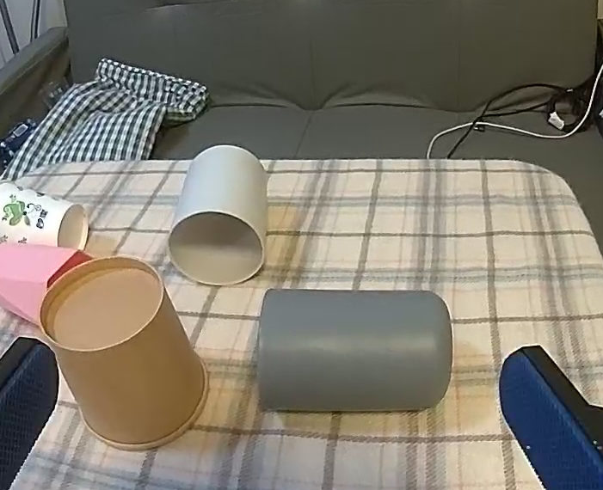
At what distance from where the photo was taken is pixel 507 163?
487 mm

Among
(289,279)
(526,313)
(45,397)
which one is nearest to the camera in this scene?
(45,397)

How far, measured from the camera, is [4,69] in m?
1.008

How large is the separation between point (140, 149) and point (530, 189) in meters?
0.676

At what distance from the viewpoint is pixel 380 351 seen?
0.266m

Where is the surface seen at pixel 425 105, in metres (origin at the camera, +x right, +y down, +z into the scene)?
(0.247, -0.272, 1.002)

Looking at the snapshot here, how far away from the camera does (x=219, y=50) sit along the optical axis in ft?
3.366

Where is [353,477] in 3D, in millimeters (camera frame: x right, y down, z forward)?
(29, 128, 271)

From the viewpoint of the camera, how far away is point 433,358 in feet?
0.864

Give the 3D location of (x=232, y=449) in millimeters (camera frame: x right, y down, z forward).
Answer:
(-39, 119, 291)

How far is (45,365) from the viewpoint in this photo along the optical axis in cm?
9.7

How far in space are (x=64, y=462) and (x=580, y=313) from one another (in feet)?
1.163

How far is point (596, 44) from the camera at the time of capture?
868mm

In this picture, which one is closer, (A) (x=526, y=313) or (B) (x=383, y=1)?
(A) (x=526, y=313)

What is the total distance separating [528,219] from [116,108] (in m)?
0.830

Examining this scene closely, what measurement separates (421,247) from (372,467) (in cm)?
19.0

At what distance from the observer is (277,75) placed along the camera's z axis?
1030 millimetres

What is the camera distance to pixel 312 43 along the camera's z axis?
3.228 ft

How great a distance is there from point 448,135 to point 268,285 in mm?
625

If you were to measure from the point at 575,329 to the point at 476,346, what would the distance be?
0.075 metres

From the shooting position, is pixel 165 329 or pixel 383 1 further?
pixel 383 1

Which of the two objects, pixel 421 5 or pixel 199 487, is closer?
pixel 199 487

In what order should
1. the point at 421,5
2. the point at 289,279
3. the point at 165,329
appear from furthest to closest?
1. the point at 421,5
2. the point at 289,279
3. the point at 165,329
